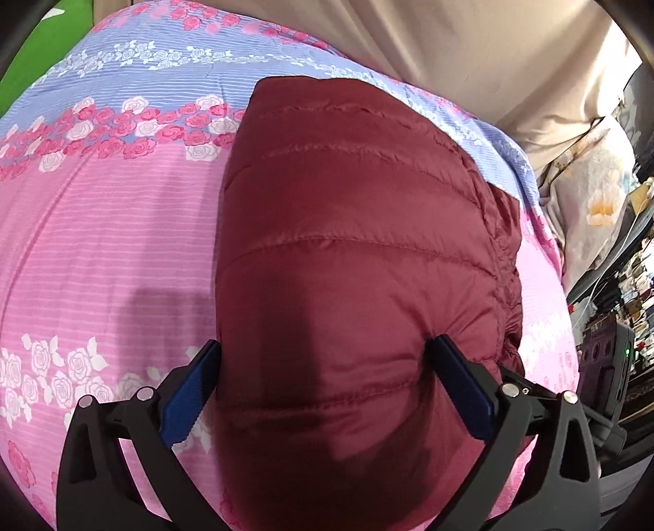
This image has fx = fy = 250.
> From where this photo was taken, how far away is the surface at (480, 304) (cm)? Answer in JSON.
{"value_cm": 12.8}
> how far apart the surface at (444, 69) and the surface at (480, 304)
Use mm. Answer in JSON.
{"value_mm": 588}
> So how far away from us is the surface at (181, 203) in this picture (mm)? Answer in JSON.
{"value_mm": 179}
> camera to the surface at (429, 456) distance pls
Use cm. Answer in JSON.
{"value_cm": 8.9}
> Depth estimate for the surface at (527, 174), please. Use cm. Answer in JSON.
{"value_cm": 47.6}
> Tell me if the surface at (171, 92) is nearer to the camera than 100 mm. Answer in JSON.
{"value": false}
